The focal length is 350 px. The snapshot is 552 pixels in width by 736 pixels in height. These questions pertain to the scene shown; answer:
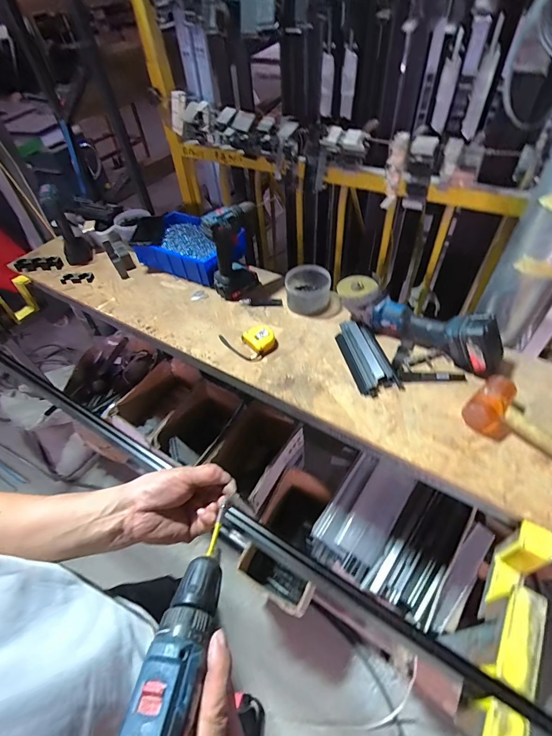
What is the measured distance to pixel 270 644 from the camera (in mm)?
1215

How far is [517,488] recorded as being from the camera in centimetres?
60.3

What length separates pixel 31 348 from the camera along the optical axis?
7.654 feet

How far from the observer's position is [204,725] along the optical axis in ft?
0.825

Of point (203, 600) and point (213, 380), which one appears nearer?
point (203, 600)

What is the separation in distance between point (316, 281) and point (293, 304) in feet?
0.305

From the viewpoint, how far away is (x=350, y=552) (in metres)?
0.926

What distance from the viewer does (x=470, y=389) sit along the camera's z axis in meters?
0.736

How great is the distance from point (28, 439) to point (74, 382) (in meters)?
0.615

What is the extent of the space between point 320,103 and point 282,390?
76.8 cm

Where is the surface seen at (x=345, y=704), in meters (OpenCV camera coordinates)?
(0.218, 1.049, 1.105)

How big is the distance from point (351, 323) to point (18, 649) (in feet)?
2.481

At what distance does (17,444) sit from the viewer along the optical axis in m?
1.878

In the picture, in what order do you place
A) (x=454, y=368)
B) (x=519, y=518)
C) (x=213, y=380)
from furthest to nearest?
(x=213, y=380) → (x=454, y=368) → (x=519, y=518)

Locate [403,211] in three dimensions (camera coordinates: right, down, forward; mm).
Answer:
(318, -392, 887)

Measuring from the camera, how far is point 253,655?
1.202 metres

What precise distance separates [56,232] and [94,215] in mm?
174

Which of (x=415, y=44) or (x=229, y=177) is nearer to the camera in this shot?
(x=415, y=44)

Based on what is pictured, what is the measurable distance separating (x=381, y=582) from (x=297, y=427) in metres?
0.475

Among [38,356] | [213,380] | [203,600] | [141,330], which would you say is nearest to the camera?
[203,600]

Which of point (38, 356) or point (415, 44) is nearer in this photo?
point (415, 44)

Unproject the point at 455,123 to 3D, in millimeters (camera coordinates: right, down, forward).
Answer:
(439, -596, 864)

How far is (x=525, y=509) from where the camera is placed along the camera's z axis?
0.579 meters
